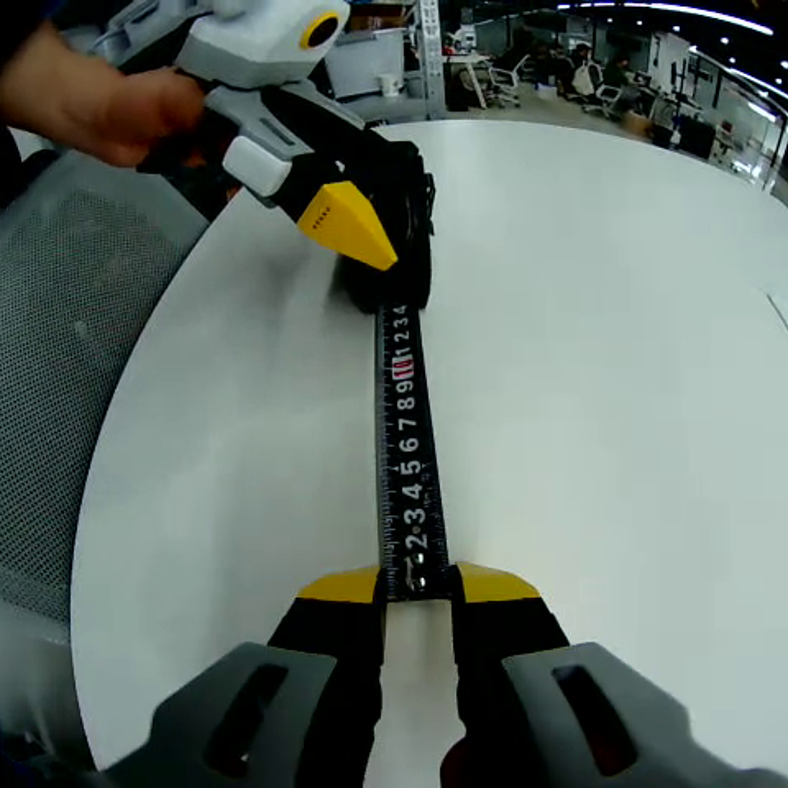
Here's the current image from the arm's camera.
From where the picture was taken, the tape measure at column 416, row 565 is about 0.113 m away.
A gripper closing on the tape measure at column 416, row 565 needs an opening of about 0.022 m.
